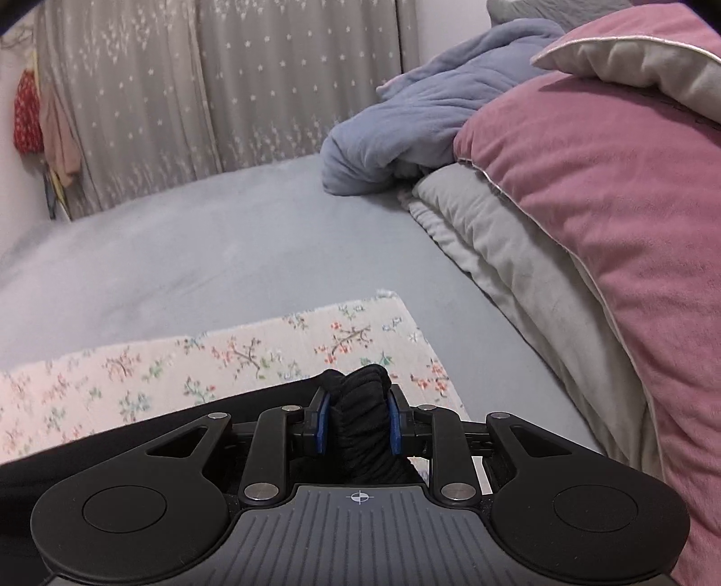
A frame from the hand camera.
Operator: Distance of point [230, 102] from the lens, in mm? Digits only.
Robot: 1532
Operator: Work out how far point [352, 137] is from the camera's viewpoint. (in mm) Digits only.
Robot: 541
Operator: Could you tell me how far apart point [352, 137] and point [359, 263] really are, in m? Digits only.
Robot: 0.271
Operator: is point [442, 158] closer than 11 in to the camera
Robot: nope
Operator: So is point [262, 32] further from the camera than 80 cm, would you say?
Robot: yep
